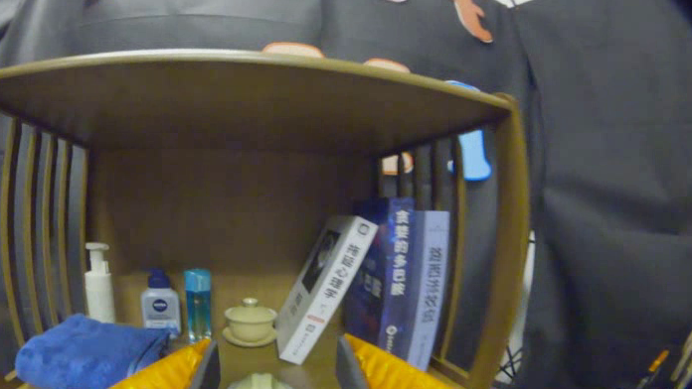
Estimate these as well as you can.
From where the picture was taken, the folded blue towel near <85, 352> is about 0.226 metres away.
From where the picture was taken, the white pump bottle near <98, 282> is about 0.363 metres away.
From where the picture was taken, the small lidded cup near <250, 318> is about 0.427 metres away.
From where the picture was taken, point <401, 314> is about 0.393 metres away.
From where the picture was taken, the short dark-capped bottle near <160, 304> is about 0.410 metres away.
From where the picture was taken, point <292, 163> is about 0.577 metres away.
